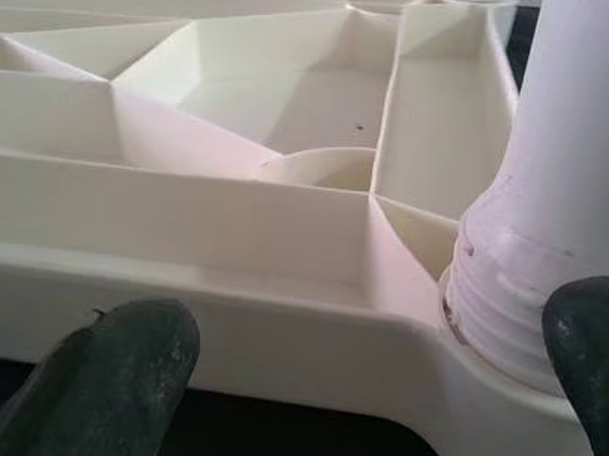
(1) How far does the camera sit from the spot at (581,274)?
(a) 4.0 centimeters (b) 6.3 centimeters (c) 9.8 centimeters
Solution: (c)
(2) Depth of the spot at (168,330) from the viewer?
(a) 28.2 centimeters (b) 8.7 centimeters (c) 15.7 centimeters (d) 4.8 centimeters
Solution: (b)
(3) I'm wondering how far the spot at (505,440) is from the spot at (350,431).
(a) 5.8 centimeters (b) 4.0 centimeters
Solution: (b)
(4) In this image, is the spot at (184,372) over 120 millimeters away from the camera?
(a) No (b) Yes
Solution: (a)
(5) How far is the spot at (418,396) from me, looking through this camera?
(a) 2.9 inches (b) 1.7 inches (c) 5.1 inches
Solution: (c)
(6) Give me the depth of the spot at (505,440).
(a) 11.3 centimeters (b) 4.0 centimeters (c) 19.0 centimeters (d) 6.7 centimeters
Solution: (a)
